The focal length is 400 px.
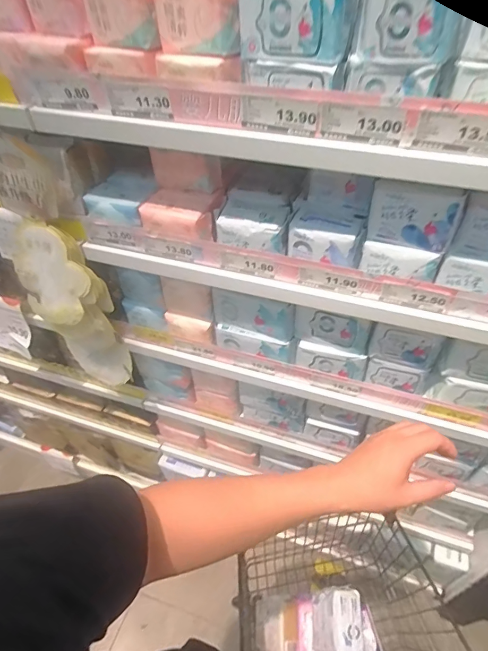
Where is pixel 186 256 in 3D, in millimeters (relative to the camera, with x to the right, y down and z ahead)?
(-98, -120, 686)

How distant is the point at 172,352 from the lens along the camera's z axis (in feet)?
3.058

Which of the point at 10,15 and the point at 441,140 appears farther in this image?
the point at 10,15

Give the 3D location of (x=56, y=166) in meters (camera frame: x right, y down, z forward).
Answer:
(-0.326, -0.278, 0.702)

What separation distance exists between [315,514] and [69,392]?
121.0 centimetres

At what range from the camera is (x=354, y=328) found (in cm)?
67.8

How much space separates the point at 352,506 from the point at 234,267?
39.2 centimetres

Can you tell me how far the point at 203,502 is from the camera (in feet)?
1.419

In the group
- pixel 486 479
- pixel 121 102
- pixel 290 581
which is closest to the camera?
pixel 121 102

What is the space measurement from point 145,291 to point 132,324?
100mm

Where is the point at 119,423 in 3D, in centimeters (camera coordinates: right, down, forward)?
(-42.7, 33.5, 141.1)

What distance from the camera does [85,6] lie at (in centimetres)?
49.5

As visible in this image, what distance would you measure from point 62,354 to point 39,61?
0.865 meters

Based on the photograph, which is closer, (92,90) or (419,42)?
(419,42)

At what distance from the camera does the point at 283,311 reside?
28.28 inches

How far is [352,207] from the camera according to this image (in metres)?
0.587

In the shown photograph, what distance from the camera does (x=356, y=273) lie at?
1.877ft

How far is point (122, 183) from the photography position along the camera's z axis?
29.32 inches

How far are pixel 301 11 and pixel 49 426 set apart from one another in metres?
1.830

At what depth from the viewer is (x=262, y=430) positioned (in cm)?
104.2

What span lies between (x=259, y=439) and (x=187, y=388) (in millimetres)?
238

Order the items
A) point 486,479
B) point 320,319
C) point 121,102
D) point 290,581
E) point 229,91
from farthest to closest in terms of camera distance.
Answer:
point 290,581, point 486,479, point 320,319, point 121,102, point 229,91
